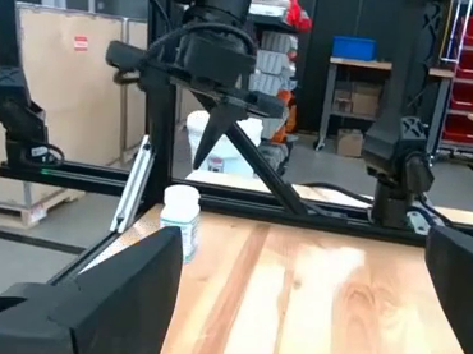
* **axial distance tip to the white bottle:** 34.2 centimeters.
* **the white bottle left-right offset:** Left: 10.7 centimeters.
